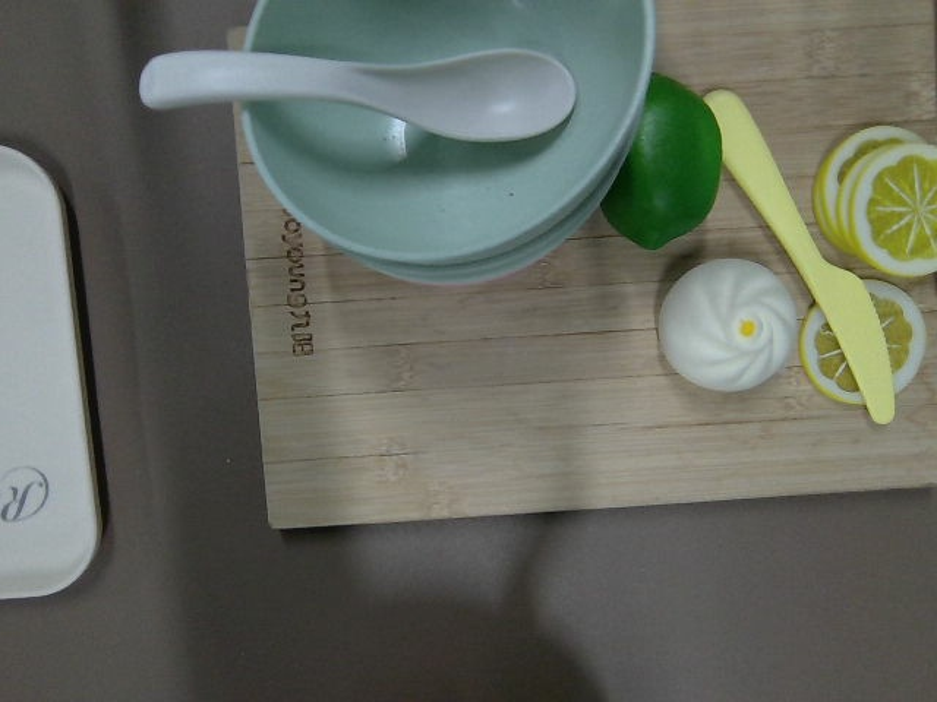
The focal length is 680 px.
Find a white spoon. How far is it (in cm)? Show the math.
Position in the image: (365, 85)
Edges: (141, 95), (576, 95)
Size in the image = 576 − 141 = 435 px
Actual size ≈ 14.7 cm
Depth = focal length × actual size ÷ size in the image = 680 × 14.7 ÷ 435 = 23.0 cm
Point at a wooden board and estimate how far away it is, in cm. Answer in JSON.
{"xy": [511, 423], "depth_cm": 32.6}
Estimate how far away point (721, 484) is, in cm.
32.8
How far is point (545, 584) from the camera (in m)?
0.347
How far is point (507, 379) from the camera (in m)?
0.325
